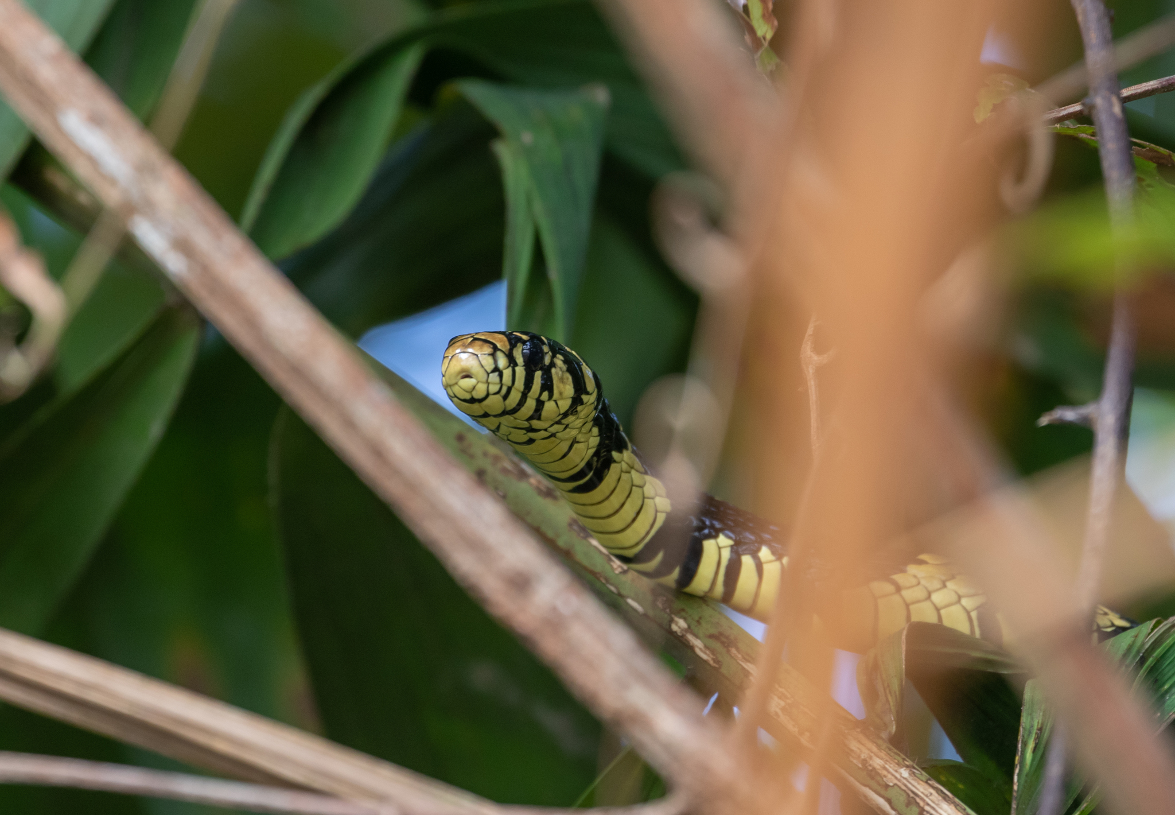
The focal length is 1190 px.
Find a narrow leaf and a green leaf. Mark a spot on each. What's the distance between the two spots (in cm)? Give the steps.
Narrow leaf: pixel (551, 177), depth ≈ 44.8 cm
Green leaf: pixel (416, 644), depth ≈ 51.3 cm
Gap in the image plane ≈ 19.9 cm
Depth gap = 51.3 - 44.8 = 6.5 cm
Total distance = √(gap in the image plane² + depth gap²) = √(19.9² + 6.5²) = 20.9 cm
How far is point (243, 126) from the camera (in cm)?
64.3
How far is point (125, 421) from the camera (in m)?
0.46
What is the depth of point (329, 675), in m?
0.49
